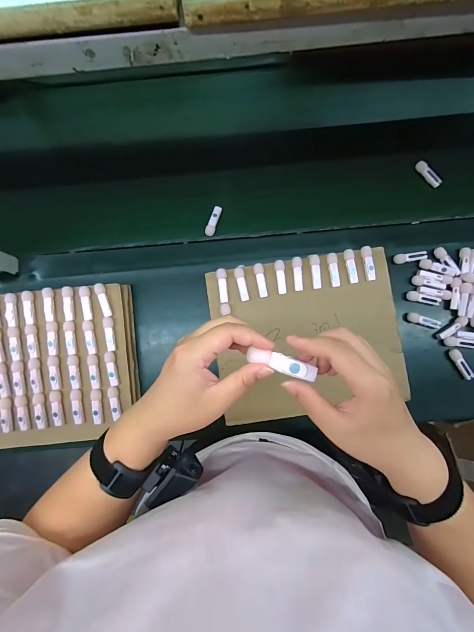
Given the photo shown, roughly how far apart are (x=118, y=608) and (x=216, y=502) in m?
0.095

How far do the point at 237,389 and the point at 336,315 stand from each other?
0.388m

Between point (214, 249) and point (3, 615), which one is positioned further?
point (214, 249)

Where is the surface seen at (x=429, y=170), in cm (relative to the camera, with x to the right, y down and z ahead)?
(40.9, -30.7, 64.6)

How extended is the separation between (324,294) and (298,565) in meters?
0.450

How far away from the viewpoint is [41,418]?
58.2cm

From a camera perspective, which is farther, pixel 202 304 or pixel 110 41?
pixel 202 304

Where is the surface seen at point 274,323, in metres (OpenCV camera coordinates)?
(0.074, 0.014, 0.590)

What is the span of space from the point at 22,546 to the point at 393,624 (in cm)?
28.1

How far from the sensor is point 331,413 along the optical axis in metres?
0.248

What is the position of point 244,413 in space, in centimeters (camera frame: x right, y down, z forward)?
(1.5, 18.4, 57.4)

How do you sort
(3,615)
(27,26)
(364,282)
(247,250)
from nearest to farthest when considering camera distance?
(3,615) < (27,26) < (364,282) < (247,250)

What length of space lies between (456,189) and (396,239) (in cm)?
16.9

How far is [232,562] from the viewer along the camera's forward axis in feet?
0.684

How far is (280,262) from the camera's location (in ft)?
1.905

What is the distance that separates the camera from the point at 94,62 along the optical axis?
24.3 centimetres

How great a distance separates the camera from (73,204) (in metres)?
0.795

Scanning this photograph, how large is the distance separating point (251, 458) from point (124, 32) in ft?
1.337

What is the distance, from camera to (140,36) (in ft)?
0.747

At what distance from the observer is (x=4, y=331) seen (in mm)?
592

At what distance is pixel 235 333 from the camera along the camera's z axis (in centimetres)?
25.0

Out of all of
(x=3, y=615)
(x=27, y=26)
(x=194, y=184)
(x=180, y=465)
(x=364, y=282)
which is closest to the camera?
(x=3, y=615)

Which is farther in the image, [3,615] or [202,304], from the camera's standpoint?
[202,304]
